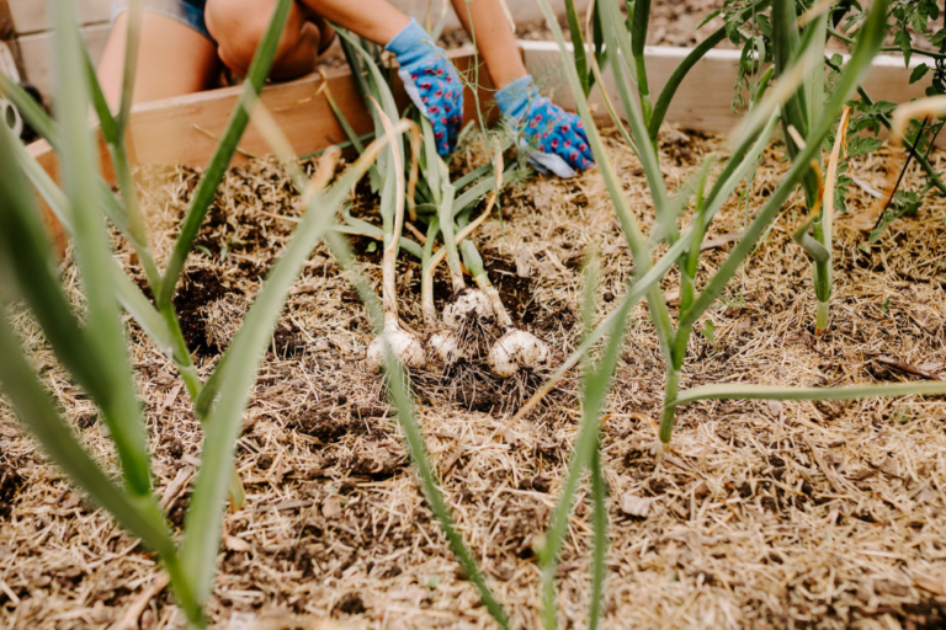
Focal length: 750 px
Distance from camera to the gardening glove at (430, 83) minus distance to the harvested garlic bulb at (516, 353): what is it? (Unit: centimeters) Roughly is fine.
28

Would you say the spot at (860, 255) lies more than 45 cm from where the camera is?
yep

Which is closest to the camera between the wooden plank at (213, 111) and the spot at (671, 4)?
wooden plank at (213, 111)

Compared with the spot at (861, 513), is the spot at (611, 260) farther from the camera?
yep

